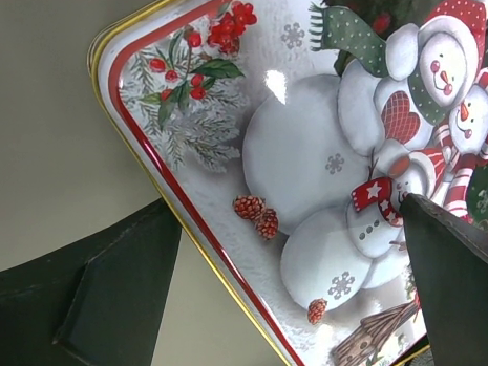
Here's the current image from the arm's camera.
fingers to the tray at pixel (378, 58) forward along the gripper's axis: 2 cm
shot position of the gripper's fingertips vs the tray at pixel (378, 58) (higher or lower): lower
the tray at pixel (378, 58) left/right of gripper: right
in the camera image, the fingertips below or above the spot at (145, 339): above
